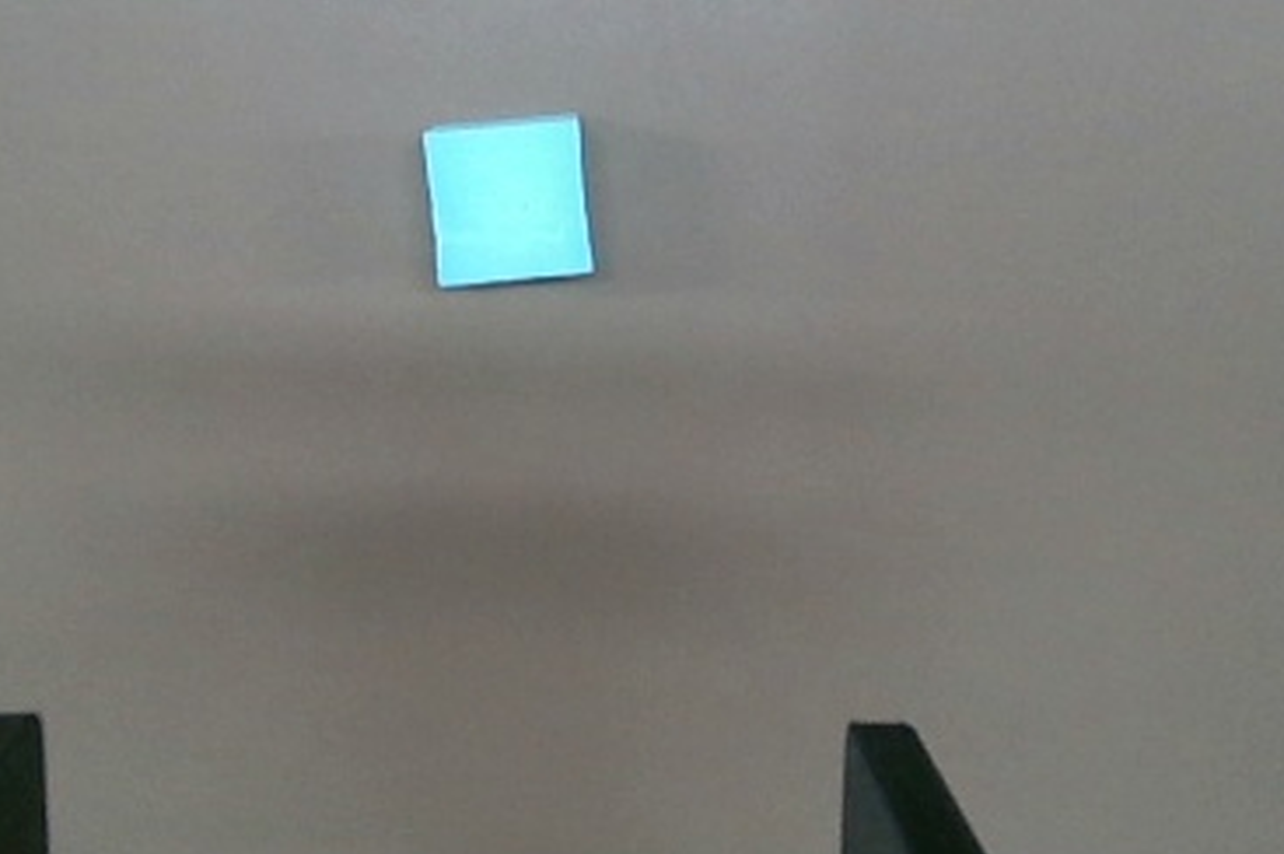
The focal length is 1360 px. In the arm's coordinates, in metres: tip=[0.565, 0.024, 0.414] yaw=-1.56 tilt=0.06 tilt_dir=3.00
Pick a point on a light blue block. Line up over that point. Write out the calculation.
Light blue block: at (505, 176)
Where the gripper would land: (519, 249)
Offset right in the picture ~ -0.005 m
Offset up in the picture ~ 0.030 m
Picture right, in the arm's axes = (cos(yaw), sin(yaw)) = (cos(-1.56), sin(-1.56)) = (0.011, -1.000)
Picture up, in the arm's axes = (-sin(yaw), cos(yaw)) = (1.000, 0.011)
Move = offset right * picture right + offset up * picture up = -0.005 * (0.011, -1.000) + 0.030 * (1.000, 0.011) = (0.030, 0.005) m
New position = tip + move = (0.565, 0.024) + (0.030, 0.005) = (0.595, 0.029) m
Distance to move = sqrt(0.030**2 + 0.005**2) = 0.030 m
Lined up already (within 0.02 m)? 0.030 >= 0.02, so no
